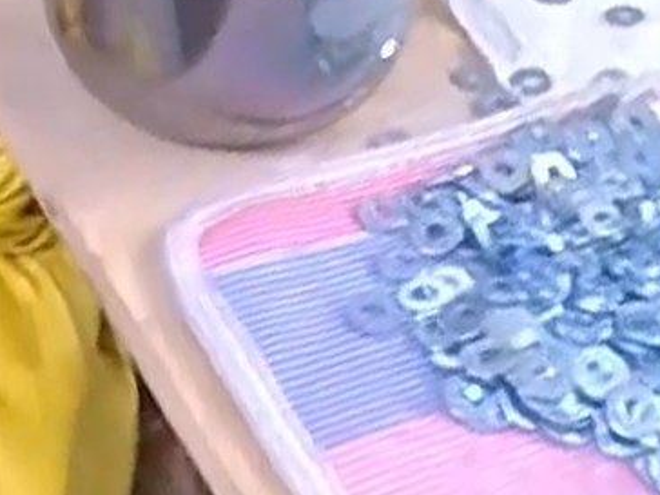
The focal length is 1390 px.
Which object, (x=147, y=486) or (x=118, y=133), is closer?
(x=118, y=133)

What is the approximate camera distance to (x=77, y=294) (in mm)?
633

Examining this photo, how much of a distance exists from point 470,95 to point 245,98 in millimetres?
118

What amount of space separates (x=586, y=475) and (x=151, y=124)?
0.711ft

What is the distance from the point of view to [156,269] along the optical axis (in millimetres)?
499

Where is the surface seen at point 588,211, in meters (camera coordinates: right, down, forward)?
(0.096, -0.014, 0.526)

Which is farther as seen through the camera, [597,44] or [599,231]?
[597,44]

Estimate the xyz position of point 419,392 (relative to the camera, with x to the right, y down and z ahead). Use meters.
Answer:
(0.030, 0.048, 0.467)

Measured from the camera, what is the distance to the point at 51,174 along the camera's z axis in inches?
21.07

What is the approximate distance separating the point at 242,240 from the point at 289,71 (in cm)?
8.2

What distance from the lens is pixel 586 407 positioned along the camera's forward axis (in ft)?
1.529

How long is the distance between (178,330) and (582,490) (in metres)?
0.143

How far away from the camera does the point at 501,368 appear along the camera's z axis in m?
0.472

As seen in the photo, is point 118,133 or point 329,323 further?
point 118,133

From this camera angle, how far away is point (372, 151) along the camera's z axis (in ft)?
1.839

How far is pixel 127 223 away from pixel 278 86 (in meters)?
0.087

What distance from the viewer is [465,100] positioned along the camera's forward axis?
61.5cm

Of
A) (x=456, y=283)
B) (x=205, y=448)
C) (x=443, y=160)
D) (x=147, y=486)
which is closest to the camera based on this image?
(x=205, y=448)

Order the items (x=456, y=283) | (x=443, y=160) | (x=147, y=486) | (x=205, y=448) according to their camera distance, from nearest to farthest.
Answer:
(x=205, y=448) → (x=456, y=283) → (x=443, y=160) → (x=147, y=486)

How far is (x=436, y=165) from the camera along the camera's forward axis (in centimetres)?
55.4

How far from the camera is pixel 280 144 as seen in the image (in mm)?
553

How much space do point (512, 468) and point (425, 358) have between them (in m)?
0.050

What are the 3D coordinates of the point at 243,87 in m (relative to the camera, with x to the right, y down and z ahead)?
(-0.034, -0.064, 0.548)
